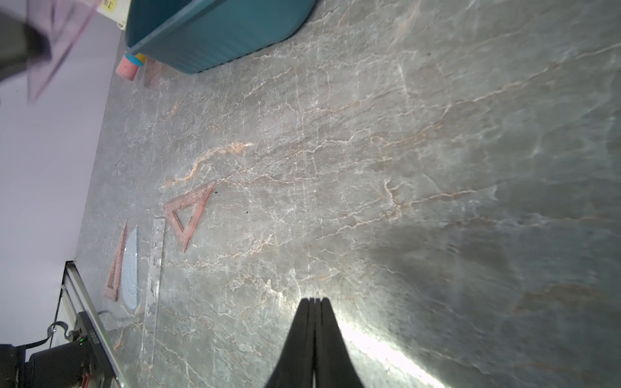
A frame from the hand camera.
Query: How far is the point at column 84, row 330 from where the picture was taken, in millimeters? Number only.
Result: 382
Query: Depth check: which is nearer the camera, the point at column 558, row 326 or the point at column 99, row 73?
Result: point at column 558, row 326
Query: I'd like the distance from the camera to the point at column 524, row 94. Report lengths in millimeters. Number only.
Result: 98
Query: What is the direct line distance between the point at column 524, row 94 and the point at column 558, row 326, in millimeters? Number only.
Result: 91
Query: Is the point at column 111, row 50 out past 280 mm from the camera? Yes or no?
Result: yes
